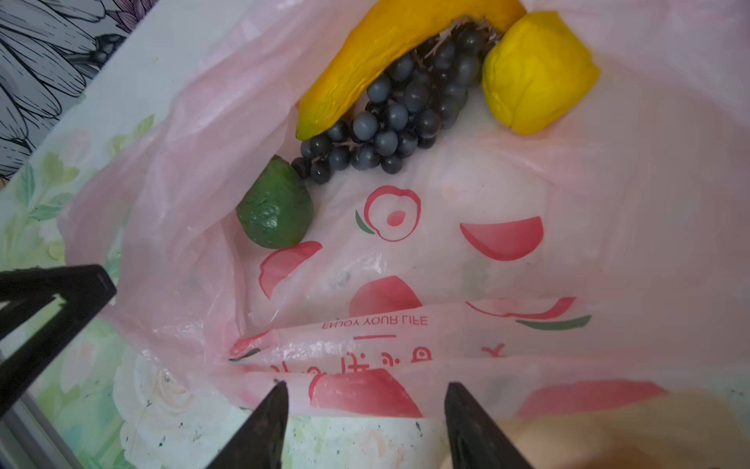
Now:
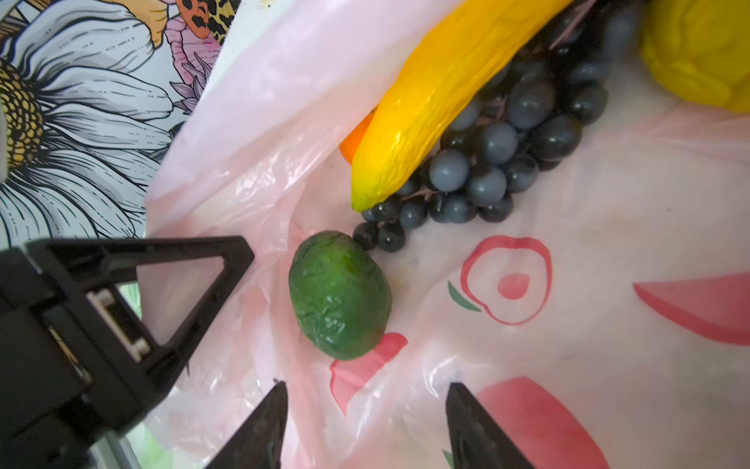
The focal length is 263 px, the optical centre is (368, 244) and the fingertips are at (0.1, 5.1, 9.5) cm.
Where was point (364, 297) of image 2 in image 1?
[295, 198]
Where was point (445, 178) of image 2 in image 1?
[362, 129]
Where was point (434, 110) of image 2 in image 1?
[358, 67]
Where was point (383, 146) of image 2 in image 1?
[324, 85]
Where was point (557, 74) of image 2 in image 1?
[438, 88]
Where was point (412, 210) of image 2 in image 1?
[339, 154]
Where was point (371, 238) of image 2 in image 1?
[305, 169]
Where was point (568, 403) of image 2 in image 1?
[416, 292]
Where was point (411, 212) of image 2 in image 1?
[338, 156]
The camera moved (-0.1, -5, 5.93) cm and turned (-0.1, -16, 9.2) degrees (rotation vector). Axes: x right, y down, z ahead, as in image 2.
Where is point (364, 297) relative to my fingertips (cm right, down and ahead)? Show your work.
Same point in image 1: (295, 198)
Lens distortion: small, but non-square pixels can throw off triangulation
Depth ≈ 14.3 cm
Right of the camera ≈ -0.2 cm
Down from the camera ≈ 2.6 cm
From the fingertips = (right, down, depth) − fingertips = (-0.2, 2.6, 14.3) − (0.1, 5.1, 9.5) = (-0.3, -2.5, 4.8) cm
Between the fingers? no
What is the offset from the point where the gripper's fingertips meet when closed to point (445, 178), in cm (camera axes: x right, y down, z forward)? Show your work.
Same point in image 1: (362, 129)
Lens distortion: small, but non-square pixels can throw off triangulation
Depth ≈ 12.8 cm
Right of the camera ≈ 3.8 cm
Down from the camera ≈ -3.0 cm
From the fingertips = (right, down, depth) − fingertips = (3.8, -3.0, 12.8) − (0.1, 5.1, 9.5) = (3.7, -8.1, 3.3) cm
Between the fingers? no
